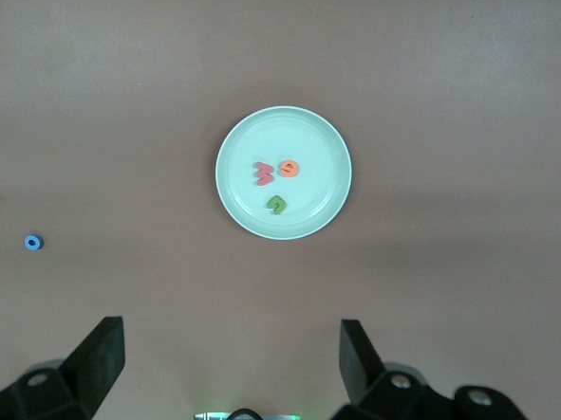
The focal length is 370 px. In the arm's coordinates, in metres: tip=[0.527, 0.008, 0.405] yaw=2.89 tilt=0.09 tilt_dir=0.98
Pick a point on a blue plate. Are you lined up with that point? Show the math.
Blue plate: pixel (289, 207)
Going straight down, the gripper lands at: (257, 180)
Gap right in the picture ≈ 0.049 m
Gap up in the picture ≈ -0.043 m
Picture right, in the arm's axes = (cos(yaw), sin(yaw)) = (cos(2.89), sin(2.89)) = (-0.969, 0.249)
Picture up, in the arm's axes = (-sin(yaw), cos(yaw)) = (-0.249, -0.969)
Move = gap right × picture right + gap up × picture up = 0.049 × (-0.969, 0.249) + (-0.043) × (-0.249, -0.969) = (-0.037, 0.054) m
Goal = tip + move = (0.527, 0.008) + (-0.037, 0.054) = (0.490, 0.062) m
Length of the move = √((-0.037)² + 0.054²) = 0.065 m
Lined up (within 0.02 m)? 0.065 ≥ 0.02, so no
